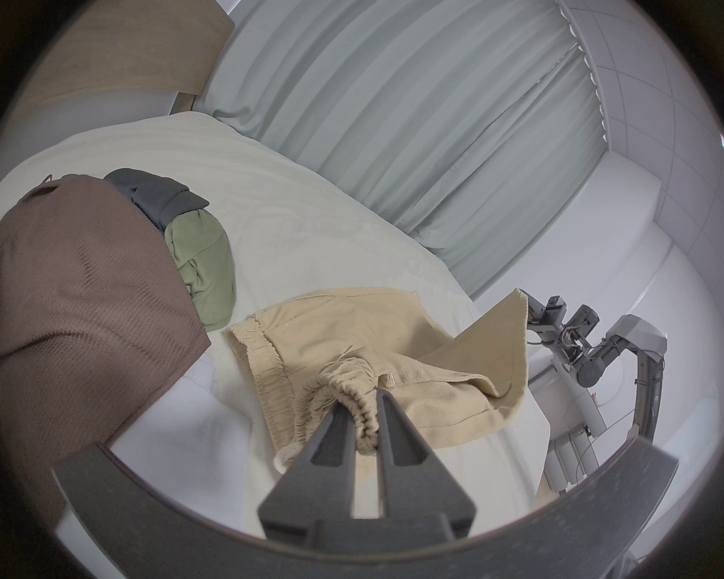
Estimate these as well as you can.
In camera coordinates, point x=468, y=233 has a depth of 145.9 cm.
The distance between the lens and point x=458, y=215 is 131.1 cm.
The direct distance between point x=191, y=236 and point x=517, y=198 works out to 198.1 cm.
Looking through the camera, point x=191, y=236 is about 15.4 cm away.
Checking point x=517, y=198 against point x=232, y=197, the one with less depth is point x=232, y=197.
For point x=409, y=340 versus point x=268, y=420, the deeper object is point x=409, y=340.
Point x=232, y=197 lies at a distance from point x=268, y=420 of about 37.3 cm.
